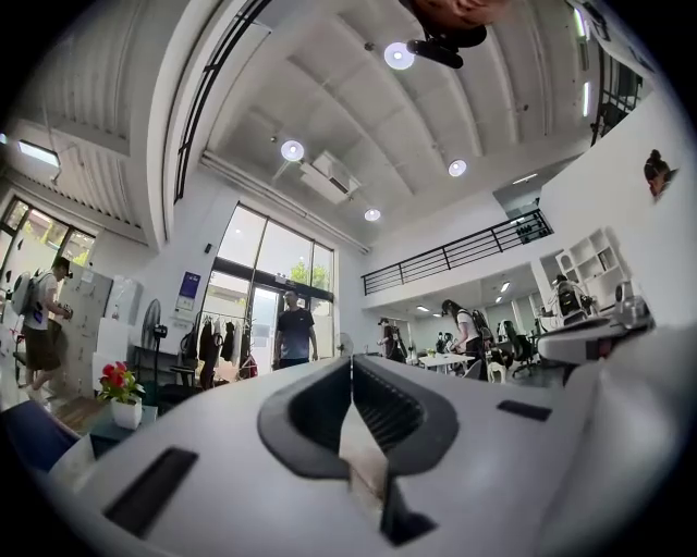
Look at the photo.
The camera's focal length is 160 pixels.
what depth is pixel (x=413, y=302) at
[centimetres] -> 455.3 centimetres.
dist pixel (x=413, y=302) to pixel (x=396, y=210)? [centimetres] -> 300.8 centimetres.
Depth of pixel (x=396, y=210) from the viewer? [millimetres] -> 5061 millimetres.
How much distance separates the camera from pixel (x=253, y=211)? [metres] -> 3.357 metres.
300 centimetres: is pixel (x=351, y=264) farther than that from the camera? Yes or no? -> Yes.
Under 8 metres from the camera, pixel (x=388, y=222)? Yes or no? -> Yes.
